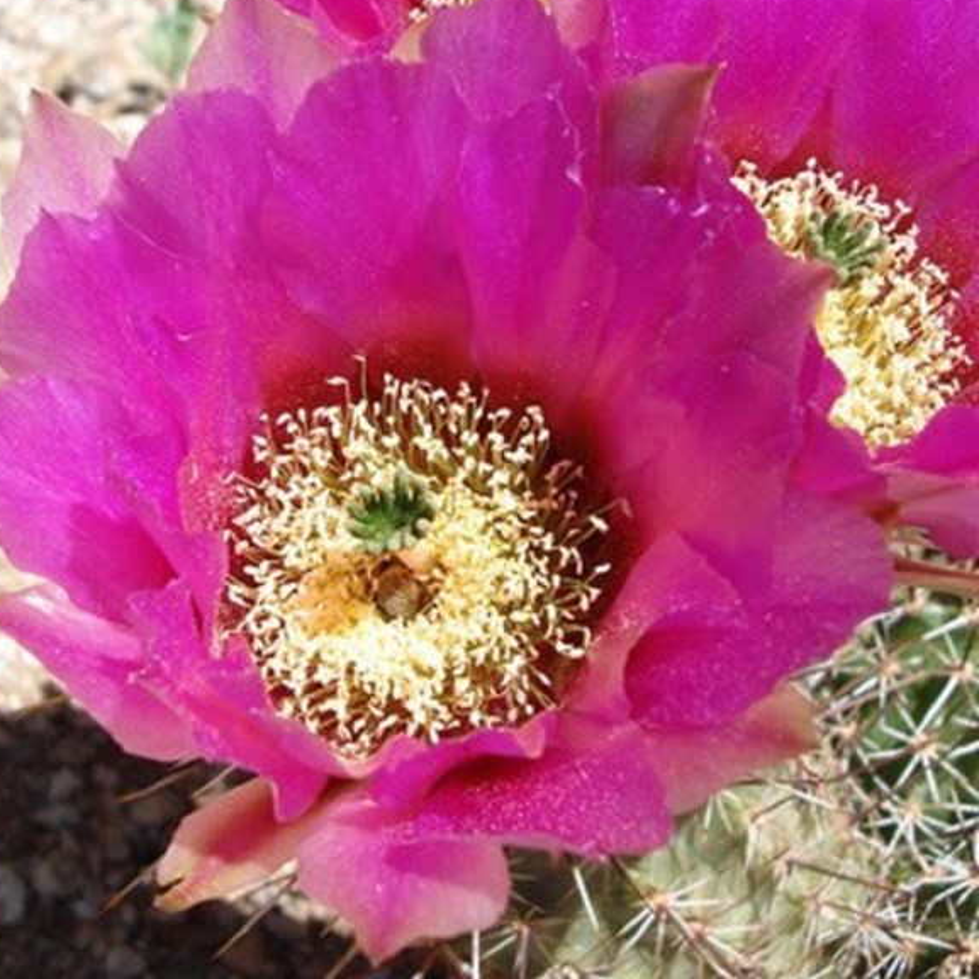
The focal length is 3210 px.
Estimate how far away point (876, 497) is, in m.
0.25
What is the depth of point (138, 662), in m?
0.27
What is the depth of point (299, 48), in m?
0.28
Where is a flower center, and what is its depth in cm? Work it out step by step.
Pixel: (413, 565)
Edge pixels: (236, 559), (606, 572)
Apparent size = sqrt((606 - 236)**2 + (572 - 559)**2) = 370 px
Real size ~ 3.6 cm
Depth = focal length * real size / apparent size = 3210 * 3.6 / 370 = 31.2 cm
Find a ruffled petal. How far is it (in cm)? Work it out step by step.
Pixel: (372, 211)
Edge pixels: (365, 65), (386, 360)
Apparent size = sqrt((386 - 365)**2 + (360 - 65)**2) = 296 px
Real size ~ 2.6 cm
Depth = focal length * real size / apparent size = 3210 * 2.6 / 296 = 28.2 cm
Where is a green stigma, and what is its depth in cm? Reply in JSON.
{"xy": [844, 243], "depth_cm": 29.7}
